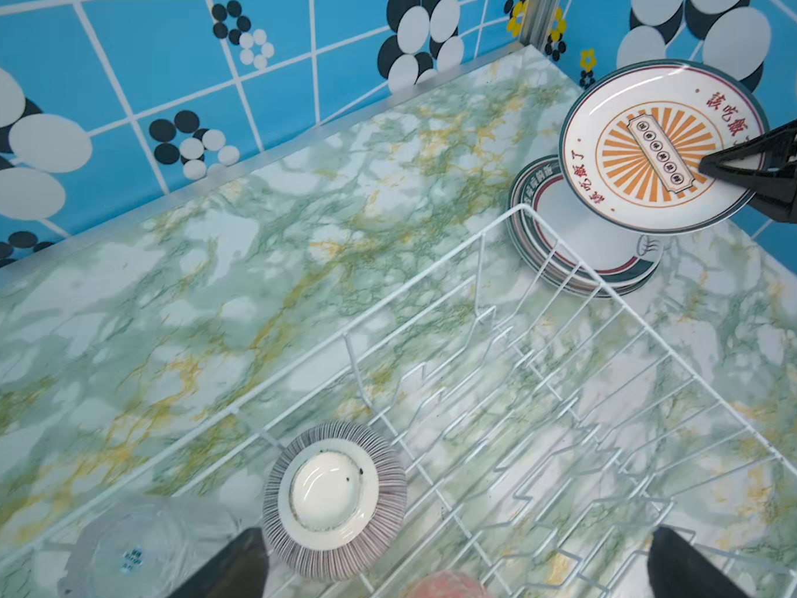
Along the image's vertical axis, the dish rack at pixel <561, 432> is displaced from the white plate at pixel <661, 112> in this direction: down.
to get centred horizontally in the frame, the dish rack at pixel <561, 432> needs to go left.
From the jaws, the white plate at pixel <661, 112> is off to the right as seen in the photo.
